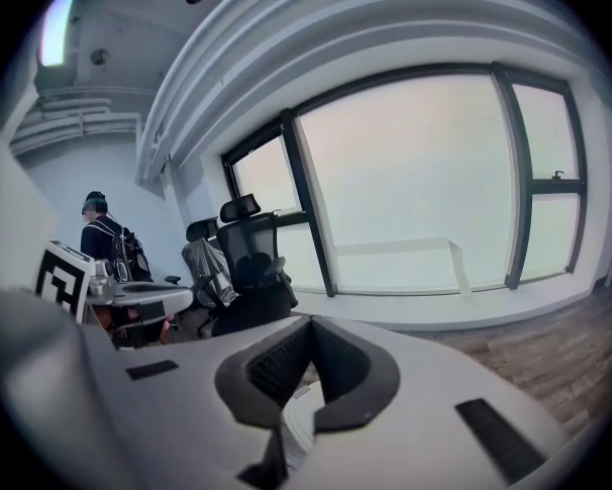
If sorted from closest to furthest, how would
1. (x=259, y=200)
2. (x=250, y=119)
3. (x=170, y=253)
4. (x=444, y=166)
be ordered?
1. (x=444, y=166)
2. (x=250, y=119)
3. (x=259, y=200)
4. (x=170, y=253)

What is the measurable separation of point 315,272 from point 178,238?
1.880 meters

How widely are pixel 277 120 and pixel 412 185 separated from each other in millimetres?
1207

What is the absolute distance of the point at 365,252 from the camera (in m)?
1.218

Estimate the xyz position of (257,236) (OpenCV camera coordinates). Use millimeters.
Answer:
(-375, -61, 1133)

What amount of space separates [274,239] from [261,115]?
1.026 meters

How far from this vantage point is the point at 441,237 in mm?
880

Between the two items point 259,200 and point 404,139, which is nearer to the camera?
point 404,139

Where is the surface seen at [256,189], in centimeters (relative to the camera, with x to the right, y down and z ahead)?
(-52.9, -58.4, 150.5)

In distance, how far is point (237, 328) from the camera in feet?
2.599

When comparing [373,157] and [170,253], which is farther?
[170,253]

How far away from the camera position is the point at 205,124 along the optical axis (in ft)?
3.488

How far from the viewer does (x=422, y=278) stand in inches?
41.18

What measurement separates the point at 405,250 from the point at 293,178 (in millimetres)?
1097

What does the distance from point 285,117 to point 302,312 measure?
1702mm

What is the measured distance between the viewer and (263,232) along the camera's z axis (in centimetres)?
113.0

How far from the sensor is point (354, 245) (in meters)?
1.241

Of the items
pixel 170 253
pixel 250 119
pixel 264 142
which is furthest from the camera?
pixel 170 253

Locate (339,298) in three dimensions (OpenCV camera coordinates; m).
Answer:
(0.319, 0.510, 1.378)

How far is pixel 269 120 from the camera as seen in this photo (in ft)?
3.614

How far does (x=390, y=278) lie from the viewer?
46.71 inches

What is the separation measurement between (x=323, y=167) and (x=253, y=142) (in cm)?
75.3
